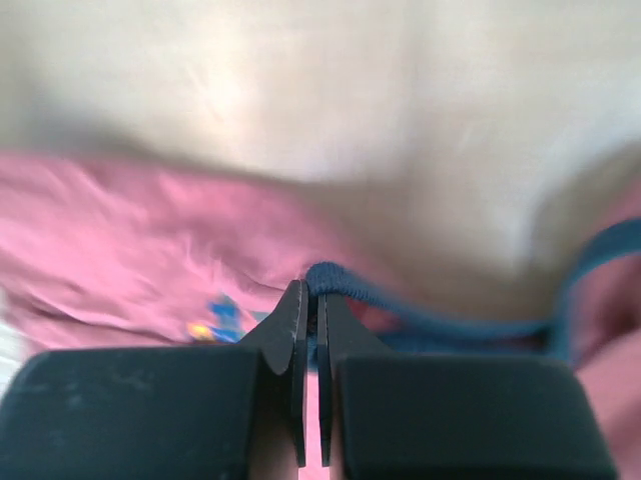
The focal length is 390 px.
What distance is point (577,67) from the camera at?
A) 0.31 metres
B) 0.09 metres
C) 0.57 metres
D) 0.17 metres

D

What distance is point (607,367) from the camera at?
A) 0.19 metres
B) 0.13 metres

A

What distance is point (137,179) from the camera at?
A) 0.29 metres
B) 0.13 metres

A

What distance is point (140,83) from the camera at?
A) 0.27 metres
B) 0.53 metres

A

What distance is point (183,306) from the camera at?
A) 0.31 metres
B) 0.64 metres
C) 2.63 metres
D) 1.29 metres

A

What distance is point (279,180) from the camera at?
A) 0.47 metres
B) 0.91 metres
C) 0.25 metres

C

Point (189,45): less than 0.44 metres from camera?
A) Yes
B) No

A

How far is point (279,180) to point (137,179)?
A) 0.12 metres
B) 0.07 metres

A

